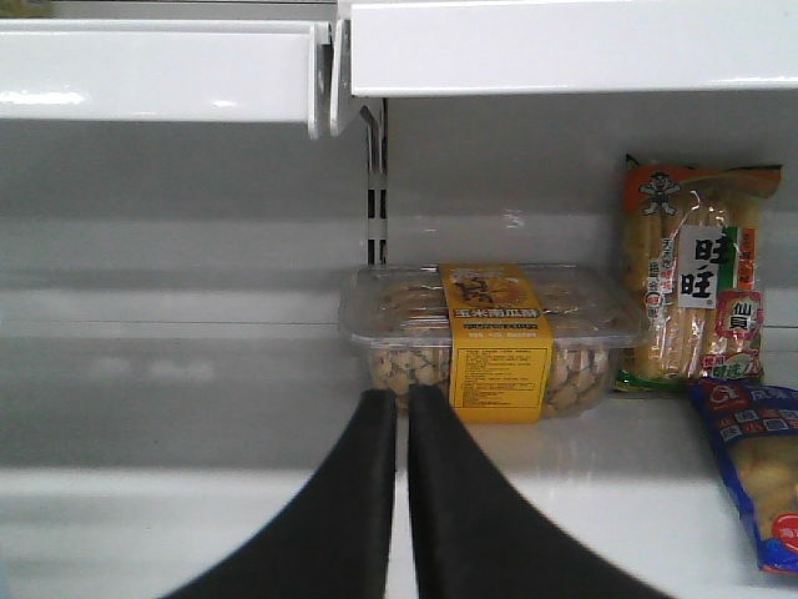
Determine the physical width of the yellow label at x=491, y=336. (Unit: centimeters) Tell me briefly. The width across the yellow label at x=491, y=336 works out to 7.4 centimeters.
